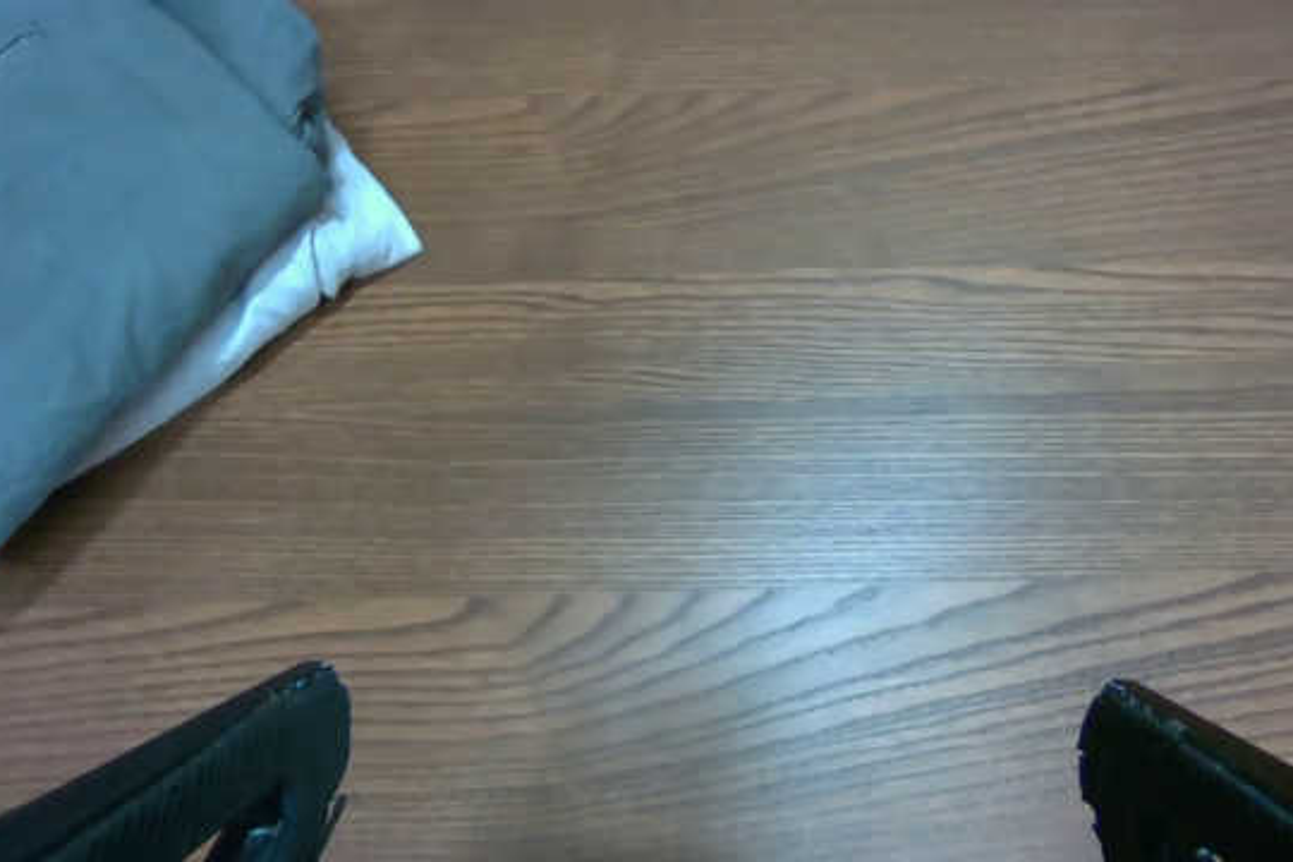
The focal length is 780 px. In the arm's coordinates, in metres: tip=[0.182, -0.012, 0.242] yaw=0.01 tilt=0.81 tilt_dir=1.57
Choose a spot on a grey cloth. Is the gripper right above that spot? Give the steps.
Grey cloth: pixel (140, 175)
Going straight down, the gripper lands at: (711, 714)
Offset right in the picture ≈ -0.245 m
Offset up in the picture ≈ 0.212 m
Picture right, in the arm's axes = (cos(yaw), sin(yaw)) = (cos(0.01), sin(0.01)) = (1.000, 0.010)
Picture up, in the arm's axes = (-sin(yaw), cos(yaw)) = (-0.010, 1.000)
Move = offset right × picture right + offset up × picture up = -0.245 × (1.000, 0.010) + 0.212 × (-0.010, 1.000) = (-0.247, 0.210) m
Goal = tip + move = (0.182, -0.012) + (-0.247, 0.210) = (-0.065, 0.198) m
Distance to move = √((-0.247)² + 0.210²) = 0.324 m
Lined up (within 0.02 m)? 0.324 ≥ 0.02, so no
